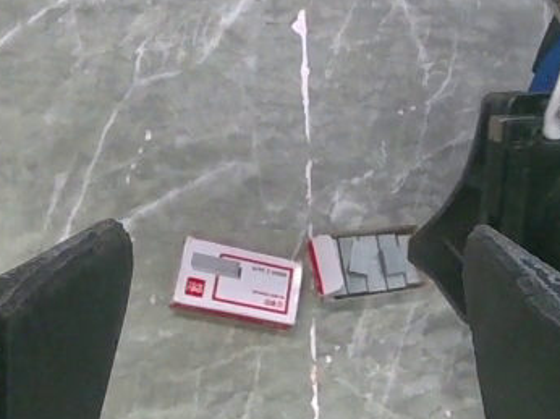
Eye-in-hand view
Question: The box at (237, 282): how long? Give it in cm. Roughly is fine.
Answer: 7

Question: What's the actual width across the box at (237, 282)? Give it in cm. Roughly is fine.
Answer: 4

